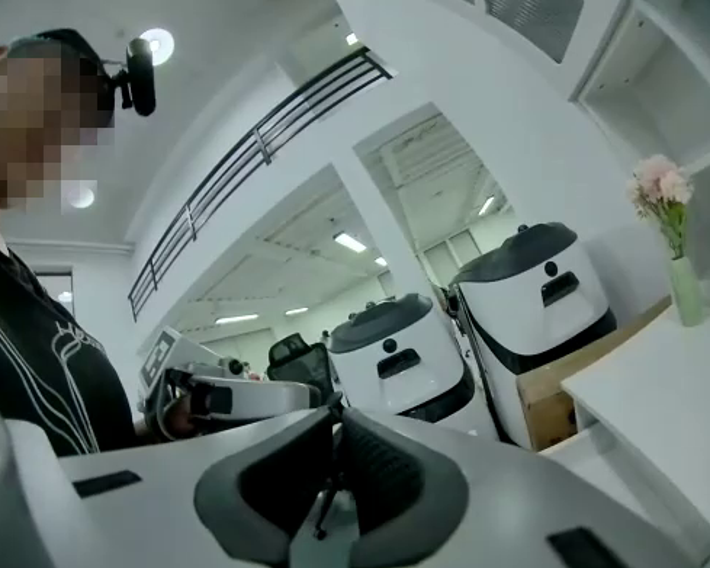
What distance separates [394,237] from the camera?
1630mm

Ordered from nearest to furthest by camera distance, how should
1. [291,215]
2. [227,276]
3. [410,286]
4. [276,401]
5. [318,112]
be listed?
[276,401] < [410,286] < [318,112] < [291,215] < [227,276]

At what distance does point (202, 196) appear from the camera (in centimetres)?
245.3

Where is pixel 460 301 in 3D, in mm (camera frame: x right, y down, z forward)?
(523, 82, 1031)

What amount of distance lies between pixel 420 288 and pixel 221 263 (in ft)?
7.461

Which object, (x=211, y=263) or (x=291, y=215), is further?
(x=291, y=215)

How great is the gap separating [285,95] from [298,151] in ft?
3.865

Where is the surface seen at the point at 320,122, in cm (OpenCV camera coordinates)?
(-32.1, -163.0, 192.3)

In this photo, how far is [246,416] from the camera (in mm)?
119

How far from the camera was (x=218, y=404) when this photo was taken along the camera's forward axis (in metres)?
0.121

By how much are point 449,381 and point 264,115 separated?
3.256 metres

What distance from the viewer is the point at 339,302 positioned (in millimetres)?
4332

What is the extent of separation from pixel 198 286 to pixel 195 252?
0.494 meters

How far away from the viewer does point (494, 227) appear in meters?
4.828

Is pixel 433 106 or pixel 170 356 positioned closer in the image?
pixel 170 356

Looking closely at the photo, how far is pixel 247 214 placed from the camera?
6.803 ft

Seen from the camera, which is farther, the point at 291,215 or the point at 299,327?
the point at 299,327

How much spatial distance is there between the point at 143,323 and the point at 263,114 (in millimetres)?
3898

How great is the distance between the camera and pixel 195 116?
2.406m

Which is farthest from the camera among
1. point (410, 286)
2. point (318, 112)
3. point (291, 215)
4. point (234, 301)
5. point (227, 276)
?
point (234, 301)

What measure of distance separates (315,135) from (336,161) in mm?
384

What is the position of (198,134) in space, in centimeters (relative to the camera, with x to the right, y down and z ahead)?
(-233.4, -234.7, 251.6)

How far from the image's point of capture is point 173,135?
243.7cm
